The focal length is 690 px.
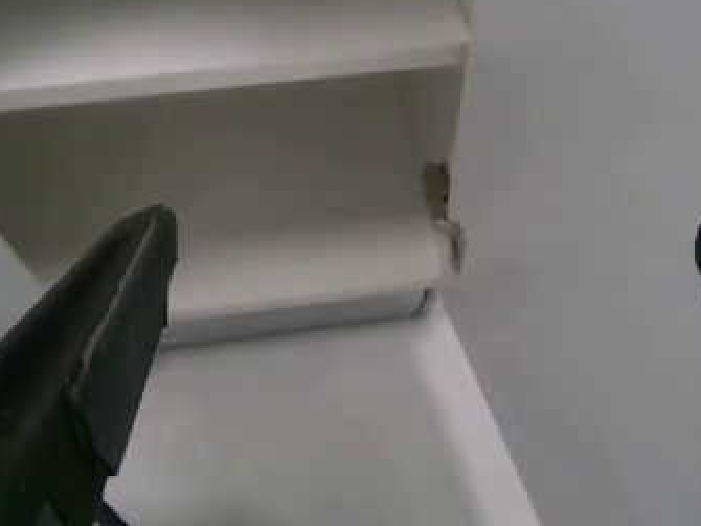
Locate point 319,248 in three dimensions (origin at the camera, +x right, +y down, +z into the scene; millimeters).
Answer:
(-31, -16, 705)

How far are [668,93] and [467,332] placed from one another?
0.376m

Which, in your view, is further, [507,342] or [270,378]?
[270,378]

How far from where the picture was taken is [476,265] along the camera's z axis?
22.12 inches

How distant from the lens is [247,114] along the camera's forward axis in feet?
2.579

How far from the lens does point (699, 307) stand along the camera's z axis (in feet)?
0.911

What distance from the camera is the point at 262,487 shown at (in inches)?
26.87

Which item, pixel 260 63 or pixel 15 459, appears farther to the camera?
pixel 260 63

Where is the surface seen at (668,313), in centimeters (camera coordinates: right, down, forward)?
(14.6, 2.3, 30.4)

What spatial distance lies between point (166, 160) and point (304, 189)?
0.517ft

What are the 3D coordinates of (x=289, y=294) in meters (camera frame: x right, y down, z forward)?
(-0.059, 0.030, 0.681)

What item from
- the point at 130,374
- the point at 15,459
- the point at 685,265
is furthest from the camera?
the point at 685,265

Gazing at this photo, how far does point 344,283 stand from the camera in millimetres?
683

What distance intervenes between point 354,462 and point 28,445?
64.0 centimetres

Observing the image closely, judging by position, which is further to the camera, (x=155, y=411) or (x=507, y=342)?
(x=155, y=411)

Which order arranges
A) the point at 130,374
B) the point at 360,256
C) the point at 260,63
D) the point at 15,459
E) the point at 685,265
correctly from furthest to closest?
1. the point at 360,256
2. the point at 260,63
3. the point at 685,265
4. the point at 130,374
5. the point at 15,459

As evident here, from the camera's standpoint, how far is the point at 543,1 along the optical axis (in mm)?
358

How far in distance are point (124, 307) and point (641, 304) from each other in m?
0.286

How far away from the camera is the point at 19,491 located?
72 mm

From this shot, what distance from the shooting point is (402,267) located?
0.687m

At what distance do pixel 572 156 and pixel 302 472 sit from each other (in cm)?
45.2

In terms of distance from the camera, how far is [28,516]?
0.074 m

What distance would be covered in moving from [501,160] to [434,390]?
33.0 centimetres
